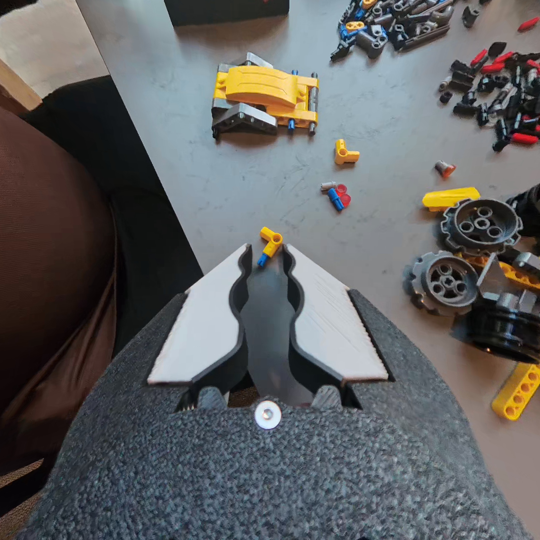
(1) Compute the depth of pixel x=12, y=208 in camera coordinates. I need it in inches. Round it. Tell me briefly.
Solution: The scene depth at pixel x=12, y=208 is 7 inches.
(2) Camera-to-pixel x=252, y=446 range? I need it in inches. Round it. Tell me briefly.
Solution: From the lens, pixel x=252, y=446 is about 2 inches away.
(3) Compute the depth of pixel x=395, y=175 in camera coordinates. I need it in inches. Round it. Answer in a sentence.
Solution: The estimated depth of pixel x=395, y=175 from the camera is 6 inches.
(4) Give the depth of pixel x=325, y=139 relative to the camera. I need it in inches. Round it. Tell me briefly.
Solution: Pixel x=325, y=139 has a depth from the camera of 7 inches.
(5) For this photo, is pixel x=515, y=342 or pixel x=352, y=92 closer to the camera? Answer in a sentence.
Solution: Of pixel x=352, y=92 and pixel x=515, y=342, the one nearer the lens is pixel x=515, y=342.
